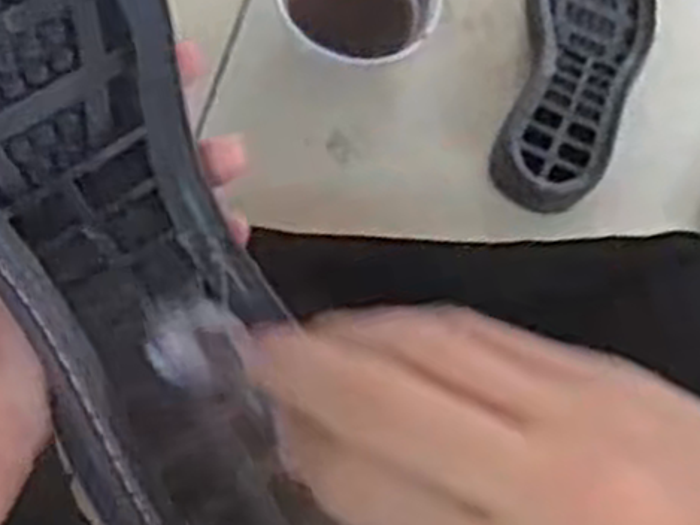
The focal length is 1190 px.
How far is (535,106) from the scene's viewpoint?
888 mm

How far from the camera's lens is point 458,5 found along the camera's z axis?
3.013ft

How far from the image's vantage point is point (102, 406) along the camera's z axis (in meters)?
0.310

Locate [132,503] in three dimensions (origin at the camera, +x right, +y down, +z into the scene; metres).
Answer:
(-0.057, 0.063, 0.310)

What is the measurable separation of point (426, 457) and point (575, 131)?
0.646m

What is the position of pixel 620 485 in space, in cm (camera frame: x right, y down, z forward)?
(5.2, 4.4, 26.3)

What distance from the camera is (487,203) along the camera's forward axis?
2.870ft

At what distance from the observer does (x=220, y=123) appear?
0.848 metres

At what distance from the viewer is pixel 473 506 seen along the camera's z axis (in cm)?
26.7

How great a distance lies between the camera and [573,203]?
87.0 centimetres

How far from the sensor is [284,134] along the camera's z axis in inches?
34.31

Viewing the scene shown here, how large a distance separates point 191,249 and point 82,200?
1.32 inches

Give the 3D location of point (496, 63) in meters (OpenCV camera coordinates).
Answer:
(0.102, -0.148, 0.917)

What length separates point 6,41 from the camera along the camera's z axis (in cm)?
32.3
